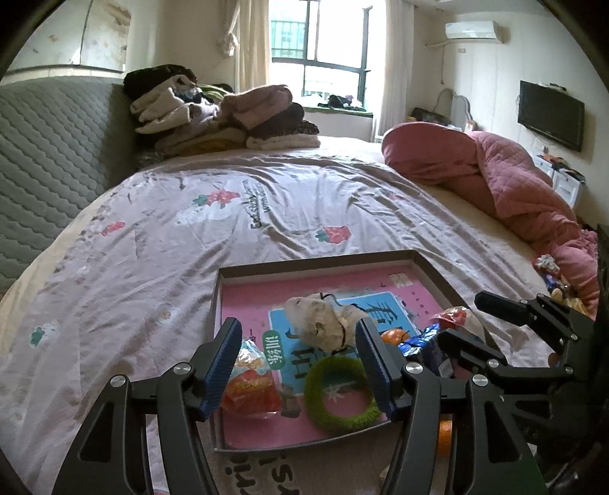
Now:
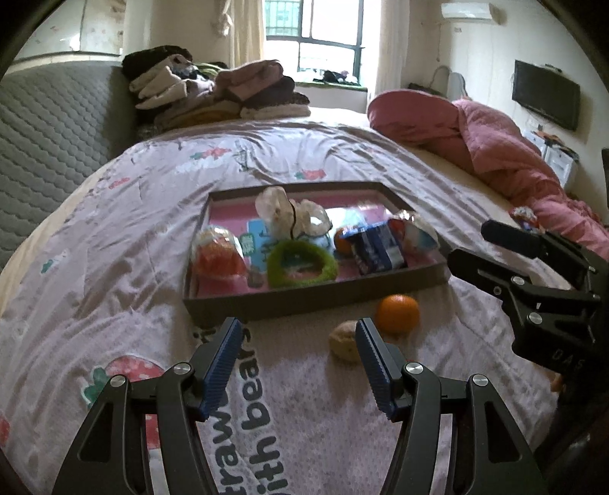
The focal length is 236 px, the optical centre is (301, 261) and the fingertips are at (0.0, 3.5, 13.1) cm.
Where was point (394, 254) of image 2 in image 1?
[445, 369]
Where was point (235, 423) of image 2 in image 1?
out of view
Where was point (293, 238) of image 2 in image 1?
[333, 355]
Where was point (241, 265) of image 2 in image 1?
[274, 397]
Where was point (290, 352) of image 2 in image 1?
[338, 490]
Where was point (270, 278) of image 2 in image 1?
[309, 408]
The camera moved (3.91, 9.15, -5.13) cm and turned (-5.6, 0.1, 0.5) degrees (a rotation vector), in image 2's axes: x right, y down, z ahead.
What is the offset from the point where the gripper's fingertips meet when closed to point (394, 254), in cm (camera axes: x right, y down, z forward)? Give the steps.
Match in image 1: (445, 369)
Lens distortion: too large to triangulate
Depth by eye: about 23.8 cm
Right of the camera: about 10.0 cm
Down from the camera: about -0.7 cm
From the fingertips = (right, down, depth) - fingertips = (10.0, -0.7, 23.8) - (0.0, 3.5, 13.1) = (10.0, -4.2, 10.7) cm
Is that point where the fingertips would close? no
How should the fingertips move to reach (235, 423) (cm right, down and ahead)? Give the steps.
Match in image 1: out of view, so can't triangulate
Depth by eye: about 13.8 cm
Right of the camera: about -4.8 cm
Down from the camera: about 11.9 cm
From the fingertips = (right, down, depth) - fingertips = (-4.8, 11.9, 13.8) - (0.0, 3.5, 13.1) = (-4.8, 8.4, 0.7) cm
Is that point where the fingertips would close? no
